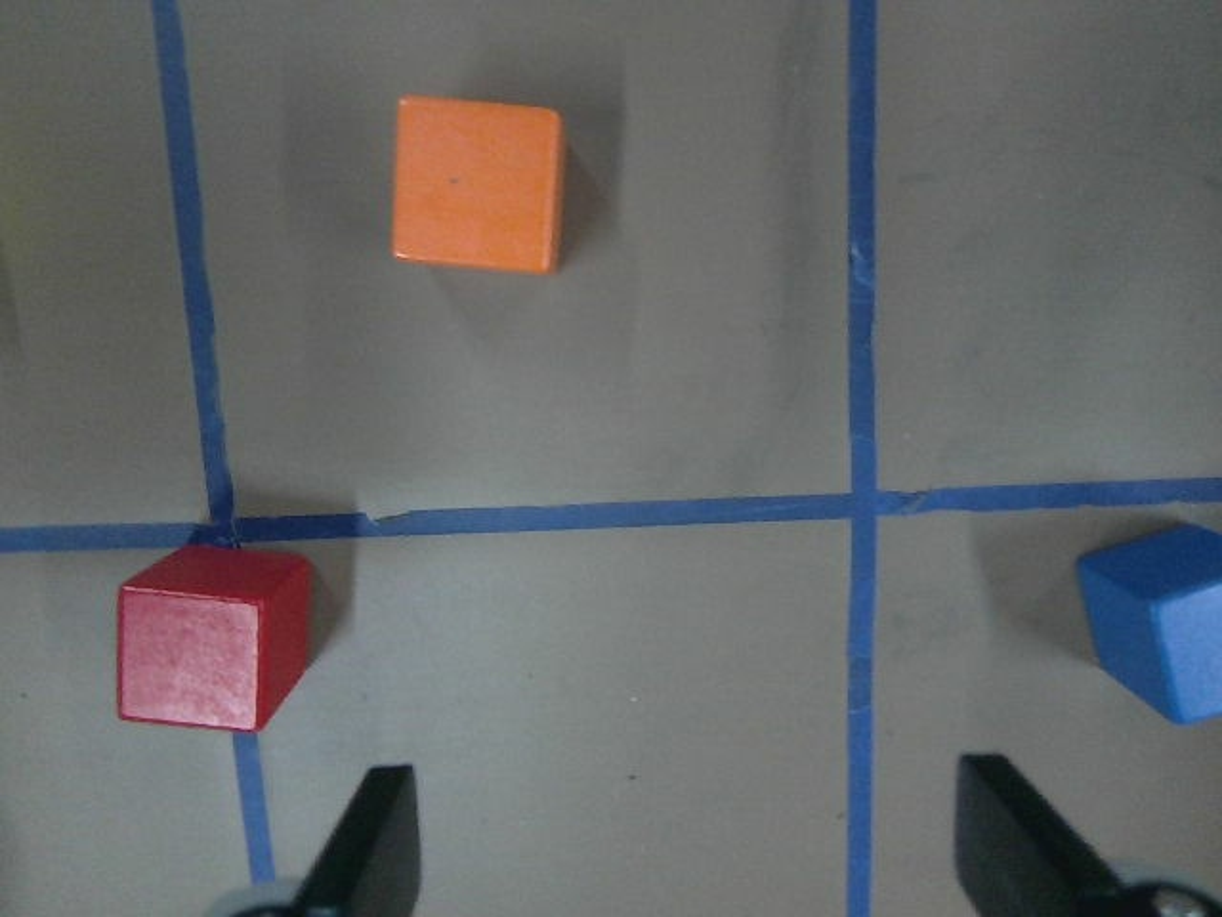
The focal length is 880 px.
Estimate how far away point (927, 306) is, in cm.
32.9
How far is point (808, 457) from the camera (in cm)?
33.8
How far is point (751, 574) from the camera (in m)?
0.346
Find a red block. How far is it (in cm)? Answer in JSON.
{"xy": [214, 621], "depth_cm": 29.3}
